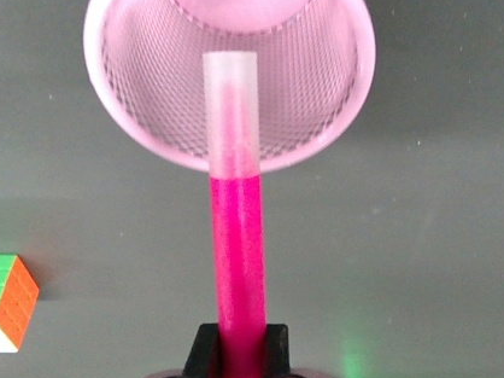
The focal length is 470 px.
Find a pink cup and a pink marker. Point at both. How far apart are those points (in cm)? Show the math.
Pink cup: at (163, 116), depth: about 18.0 cm
Pink marker: at (241, 250), depth: about 13.5 cm
Difference across the image: about 5.7 cm
Depth difference = 18.0 - 13.5 = 4.5 cm
Straight-line distance = sqrt(difference across the image^2 + depth difference^2) = sqrt(5.7^2 + 4.5^2) = 7.3 cm
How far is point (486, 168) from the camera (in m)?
0.321
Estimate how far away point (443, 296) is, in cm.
45.4
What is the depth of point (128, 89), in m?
0.164
